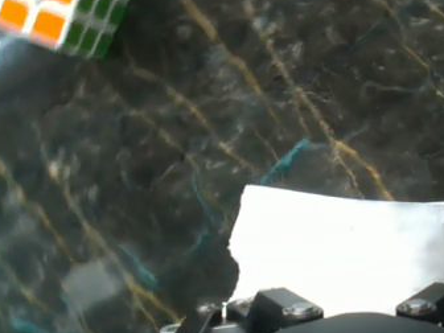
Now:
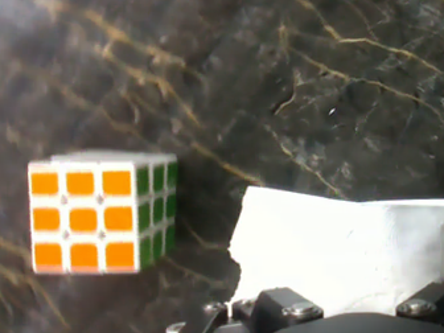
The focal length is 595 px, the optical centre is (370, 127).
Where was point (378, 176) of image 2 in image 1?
[325, 66]
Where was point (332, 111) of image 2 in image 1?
out of view
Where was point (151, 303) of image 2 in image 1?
[65, 101]
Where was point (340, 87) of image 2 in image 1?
out of view
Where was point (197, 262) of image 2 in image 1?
[124, 80]
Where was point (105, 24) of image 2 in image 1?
out of view
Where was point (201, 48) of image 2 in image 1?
out of view
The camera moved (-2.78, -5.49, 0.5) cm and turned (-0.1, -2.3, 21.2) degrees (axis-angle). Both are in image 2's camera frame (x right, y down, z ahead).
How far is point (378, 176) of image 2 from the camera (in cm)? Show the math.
Match in image 1: (325, 66)
Lens distortion: small
Corrected for the turn = (325, 66) rotated by (0.1, 2.3, -21.2) degrees = (329, 81)
Parallax in y = 81 - 176 = -95 px
Pixels from centre = 81 - 127 = -46 px
Depth = (focal length * move down - pixels from centre * move ahead) / parallax = (595 * (-5.49) - (-46) * 0.5) / (-95) = (-3266.55 - (-23)) / (-95) = -3243.55 / (-95) = 34.1 cm
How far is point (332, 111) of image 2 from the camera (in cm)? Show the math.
Match in image 1: out of view, so can't triangulate
Estimated depth: about 33.5 cm
